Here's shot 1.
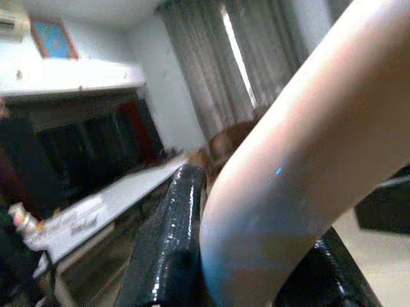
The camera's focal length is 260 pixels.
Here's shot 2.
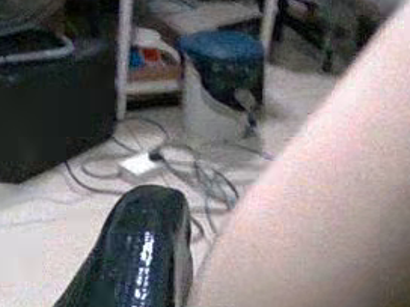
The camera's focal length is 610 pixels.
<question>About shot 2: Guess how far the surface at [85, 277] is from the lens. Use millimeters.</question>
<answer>The depth is 69 millimeters.</answer>
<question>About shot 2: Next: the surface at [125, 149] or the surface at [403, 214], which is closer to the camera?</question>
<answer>The nearer one is the surface at [403, 214].</answer>
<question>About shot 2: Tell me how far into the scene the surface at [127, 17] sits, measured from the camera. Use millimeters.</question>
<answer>It's about 1533 millimeters away.</answer>
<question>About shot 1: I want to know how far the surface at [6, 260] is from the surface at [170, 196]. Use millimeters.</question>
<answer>Somewhere around 1035 millimeters.</answer>
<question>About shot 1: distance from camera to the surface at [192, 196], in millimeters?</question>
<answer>Roughly 70 millimeters from the viewpoint.</answer>
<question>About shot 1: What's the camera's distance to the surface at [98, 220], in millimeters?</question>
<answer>Close to 1320 millimeters.</answer>
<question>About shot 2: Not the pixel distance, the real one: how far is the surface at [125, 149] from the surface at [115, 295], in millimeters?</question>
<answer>1475 millimeters or so.</answer>
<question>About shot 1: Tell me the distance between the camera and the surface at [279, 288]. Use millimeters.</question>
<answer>Close to 61 millimeters.</answer>
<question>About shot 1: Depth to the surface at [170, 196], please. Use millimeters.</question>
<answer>About 66 millimeters from the camera.</answer>
